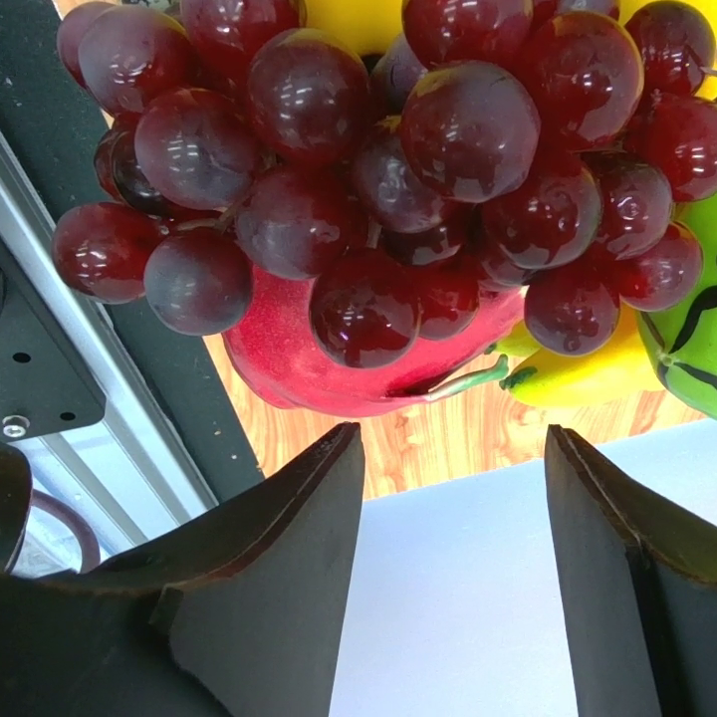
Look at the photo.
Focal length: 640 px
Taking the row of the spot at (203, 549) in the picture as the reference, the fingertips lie above it.
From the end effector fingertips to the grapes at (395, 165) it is 6.7 centimeters.
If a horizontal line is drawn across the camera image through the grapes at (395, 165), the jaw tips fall below it.
